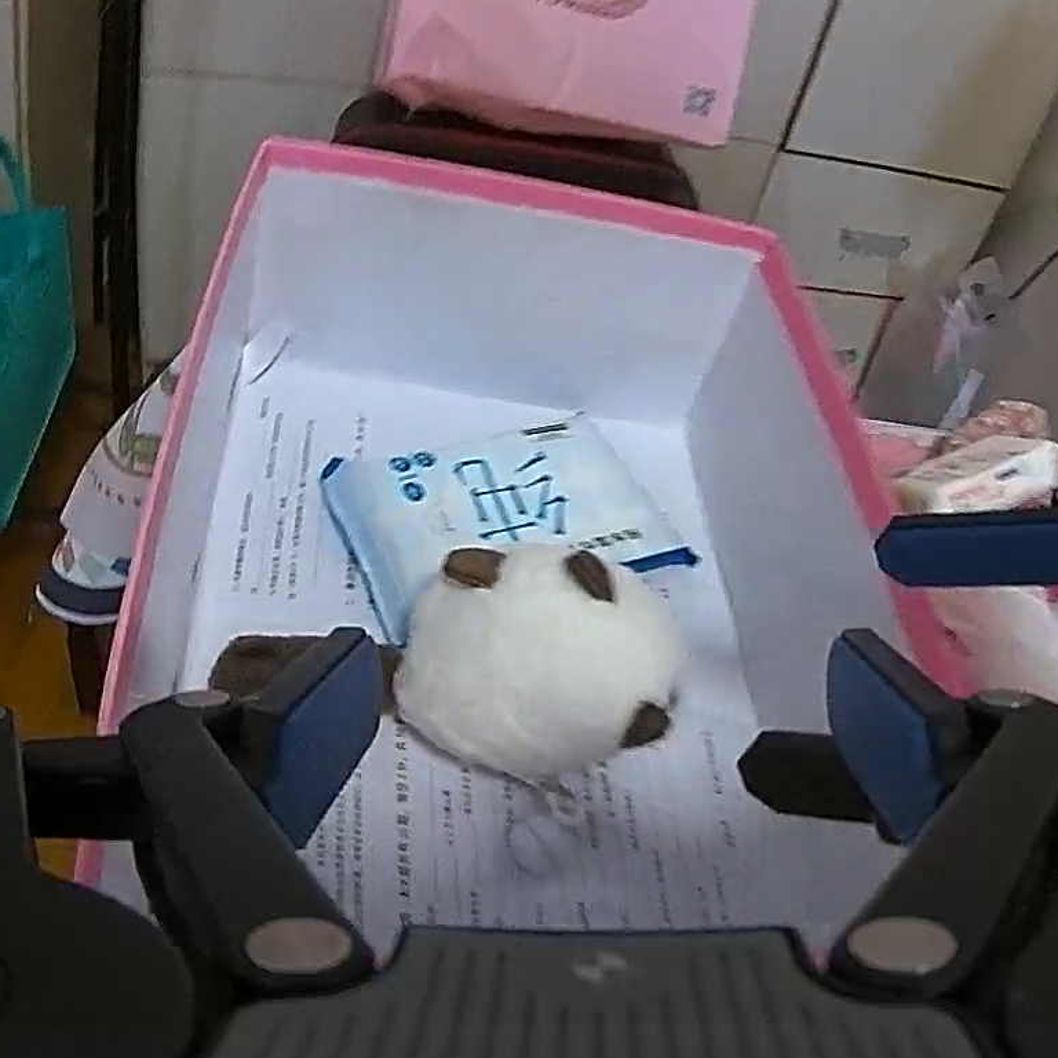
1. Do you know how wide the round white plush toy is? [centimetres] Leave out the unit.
8.0
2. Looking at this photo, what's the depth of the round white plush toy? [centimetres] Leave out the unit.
27.9
